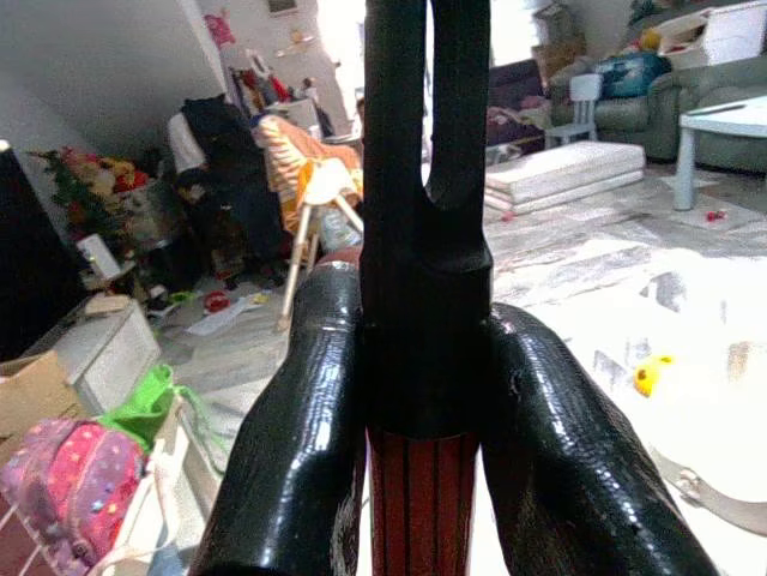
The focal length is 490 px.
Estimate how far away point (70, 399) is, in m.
0.886
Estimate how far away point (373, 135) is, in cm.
6.8
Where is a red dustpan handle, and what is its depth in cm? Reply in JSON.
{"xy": [420, 503], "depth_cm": 9.1}
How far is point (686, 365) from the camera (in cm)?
105.6
